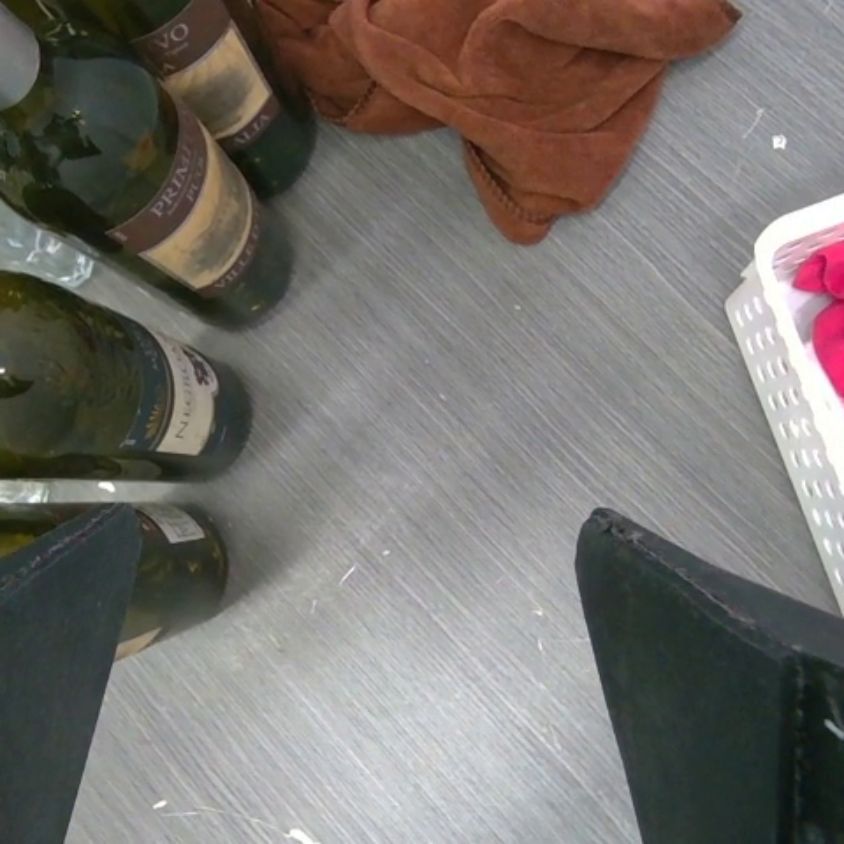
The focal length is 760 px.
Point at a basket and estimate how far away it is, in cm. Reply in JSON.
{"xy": [771, 312], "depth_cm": 32.8}
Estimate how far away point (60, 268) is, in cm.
44.7
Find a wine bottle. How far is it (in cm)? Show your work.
Pixel: (97, 157)
Edge pixels: (11, 203), (142, 66)
Size in pixels = √((142 − 11)² + (203 − 66)²) = 190 px
Actual size ≈ 6.7 cm
Distance = focal length × actual size ÷ size in pixels = 760 × 6.7 ÷ 190 = 26.8 cm
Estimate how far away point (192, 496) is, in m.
0.442
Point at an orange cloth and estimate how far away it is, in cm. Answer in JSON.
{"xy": [521, 71], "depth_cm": 38.9}
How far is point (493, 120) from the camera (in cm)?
38.3
